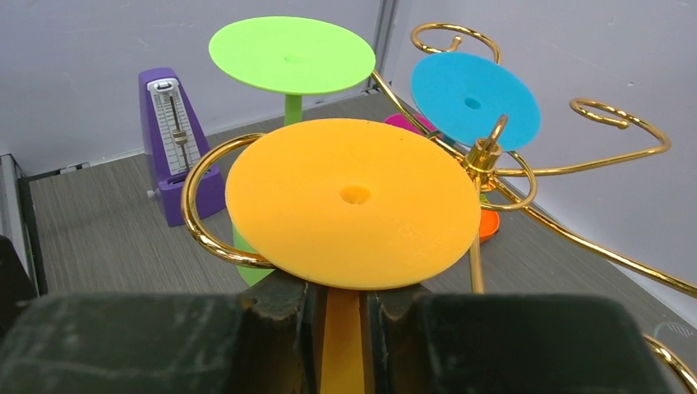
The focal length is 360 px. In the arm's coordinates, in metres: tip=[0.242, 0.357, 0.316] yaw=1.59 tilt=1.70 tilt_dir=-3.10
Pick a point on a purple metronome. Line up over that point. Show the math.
Purple metronome: pixel (175, 141)
Going straight down, the gripper lands at: (343, 238)
Error right in the picture ≈ -0.195 m
Error up in the picture ≈ 0.266 m
Picture right, in the arm's axes = (cos(yaw), sin(yaw)) = (cos(1.59), sin(1.59)) = (-0.019, 1.000)
Picture up, in the arm's axes = (-sin(yaw), cos(yaw)) = (-1.000, -0.019)
Move = error right × picture right + error up × picture up = -0.195 × (-0.019, 1.000) + 0.266 × (-1.000, -0.019) = (-0.262, -0.200) m
Target = tip + move = (0.242, 0.357) + (-0.262, -0.200) = (-0.020, 0.157) m
Distance to move = √((-0.262)² + (-0.200)²) = 0.330 m
Lined up to begin with (within 0.02 m)? 0.330 ≥ 0.02, so no
